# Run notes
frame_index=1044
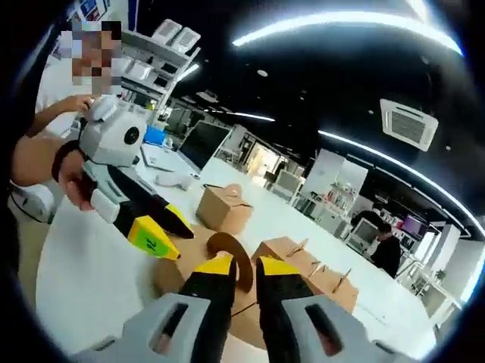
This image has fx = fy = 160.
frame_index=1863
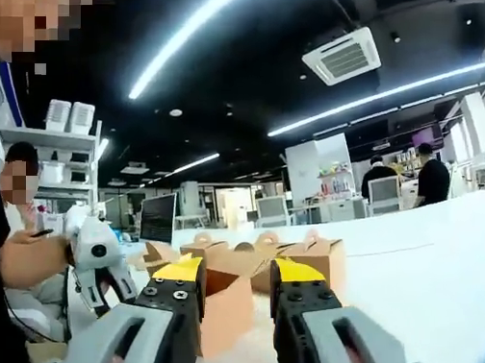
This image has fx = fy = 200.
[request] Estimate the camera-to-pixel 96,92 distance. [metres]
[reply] 2.29 m.
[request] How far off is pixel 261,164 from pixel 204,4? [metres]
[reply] 4.46 m.
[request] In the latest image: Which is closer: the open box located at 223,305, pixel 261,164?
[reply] The open box located at 223,305.
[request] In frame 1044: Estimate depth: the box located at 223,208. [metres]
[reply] 0.34 m.
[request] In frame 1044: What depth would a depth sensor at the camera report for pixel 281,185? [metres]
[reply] 2.79 m.
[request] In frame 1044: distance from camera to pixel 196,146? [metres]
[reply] 0.79 m.
